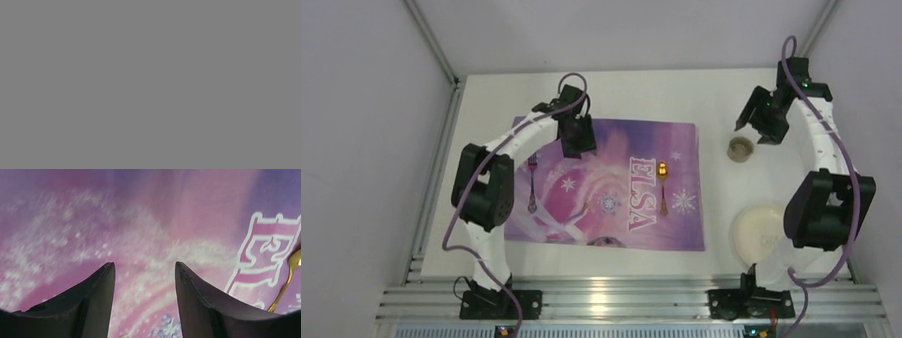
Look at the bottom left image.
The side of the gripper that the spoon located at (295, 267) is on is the right.
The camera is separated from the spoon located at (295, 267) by 0.264 m.
